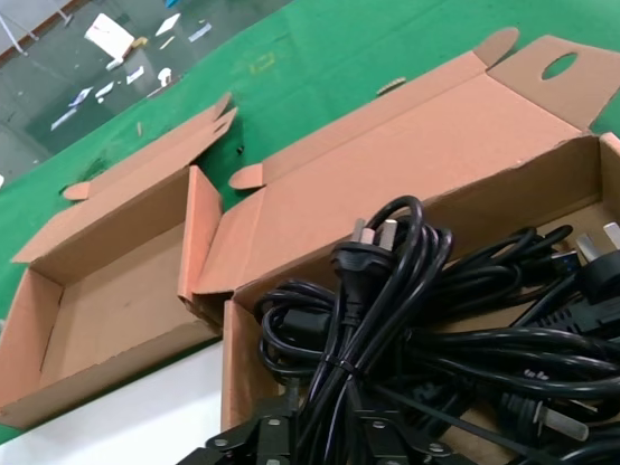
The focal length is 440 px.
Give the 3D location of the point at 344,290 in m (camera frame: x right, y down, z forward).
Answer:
(0.016, 0.028, 0.214)

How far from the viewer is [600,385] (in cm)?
17.4

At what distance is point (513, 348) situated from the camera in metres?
0.206

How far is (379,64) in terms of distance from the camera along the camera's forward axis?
0.491 metres

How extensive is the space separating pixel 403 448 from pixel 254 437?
4.3cm

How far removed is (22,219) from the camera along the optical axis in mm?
725

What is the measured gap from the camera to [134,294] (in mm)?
453

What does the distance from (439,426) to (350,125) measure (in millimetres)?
291

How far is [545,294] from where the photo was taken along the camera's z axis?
23.9 centimetres

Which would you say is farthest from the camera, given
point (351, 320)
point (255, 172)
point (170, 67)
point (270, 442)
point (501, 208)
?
point (170, 67)

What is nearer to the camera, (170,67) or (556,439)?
(556,439)

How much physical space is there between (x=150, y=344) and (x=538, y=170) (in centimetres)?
30.0

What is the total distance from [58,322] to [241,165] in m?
0.274

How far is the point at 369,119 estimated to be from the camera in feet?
1.385

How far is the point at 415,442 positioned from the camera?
0.120 m

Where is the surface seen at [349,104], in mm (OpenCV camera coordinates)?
(42, -137, 470)

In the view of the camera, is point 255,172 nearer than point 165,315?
No

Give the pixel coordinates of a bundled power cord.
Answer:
(372,295)
